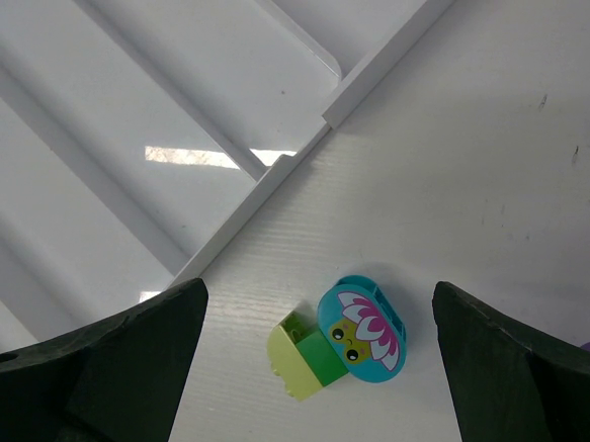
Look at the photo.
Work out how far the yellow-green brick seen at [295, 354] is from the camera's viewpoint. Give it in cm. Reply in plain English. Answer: In camera coordinates, the yellow-green brick seen at [295, 354] has a depth of 24.2 centimeters.
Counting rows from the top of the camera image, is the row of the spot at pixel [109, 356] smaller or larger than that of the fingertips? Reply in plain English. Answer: The row number is larger for the spot at pixel [109, 356].
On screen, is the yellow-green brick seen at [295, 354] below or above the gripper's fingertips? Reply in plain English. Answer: In the 2D image, the yellow-green brick seen at [295, 354] is below the gripper's fingertips.
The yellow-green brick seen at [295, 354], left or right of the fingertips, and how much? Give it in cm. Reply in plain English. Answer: The off-center distance of the yellow-green brick seen at [295, 354] from the gripper centerline is 1.7 centimeters to the left.
